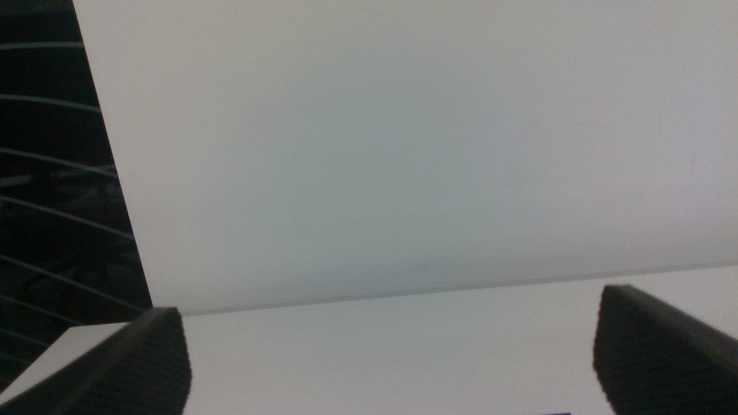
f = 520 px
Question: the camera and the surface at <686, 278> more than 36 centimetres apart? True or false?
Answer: true

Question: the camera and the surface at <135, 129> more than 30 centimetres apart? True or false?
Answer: true

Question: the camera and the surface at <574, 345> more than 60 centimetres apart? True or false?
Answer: false

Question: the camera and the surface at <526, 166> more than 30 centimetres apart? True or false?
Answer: true

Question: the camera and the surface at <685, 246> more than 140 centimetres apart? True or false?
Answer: false

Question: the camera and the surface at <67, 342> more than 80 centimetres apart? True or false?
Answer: false

